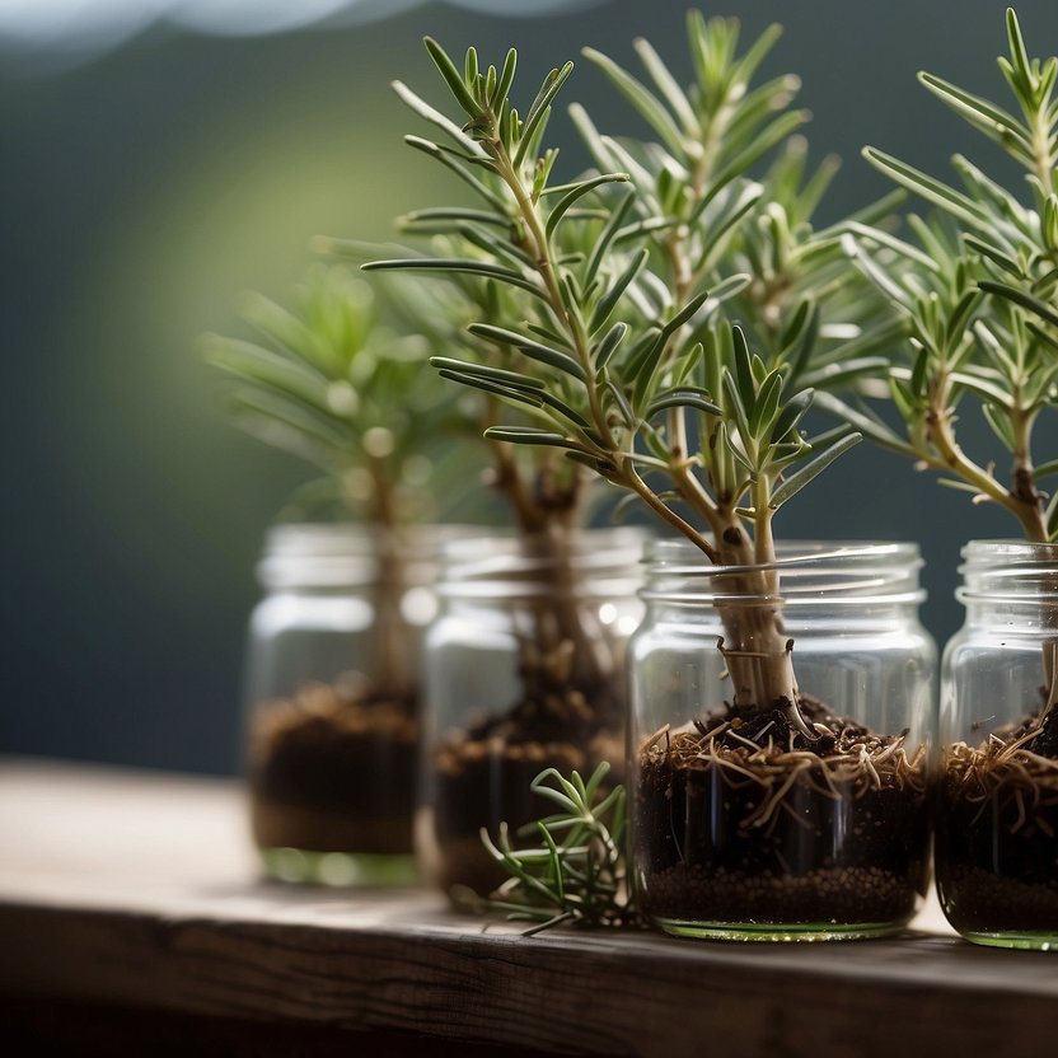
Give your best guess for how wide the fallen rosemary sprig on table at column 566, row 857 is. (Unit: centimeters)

Approx. 3.5 cm.

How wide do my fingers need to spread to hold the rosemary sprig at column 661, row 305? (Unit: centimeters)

Approx. 9.2 cm.

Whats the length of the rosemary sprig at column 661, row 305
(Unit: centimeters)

Approx. 15.1 cm.

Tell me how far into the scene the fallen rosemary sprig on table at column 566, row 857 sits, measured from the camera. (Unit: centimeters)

Approx. 53.9 cm.

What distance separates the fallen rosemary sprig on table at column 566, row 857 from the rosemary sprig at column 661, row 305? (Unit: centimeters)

Approx. 13.1 cm.

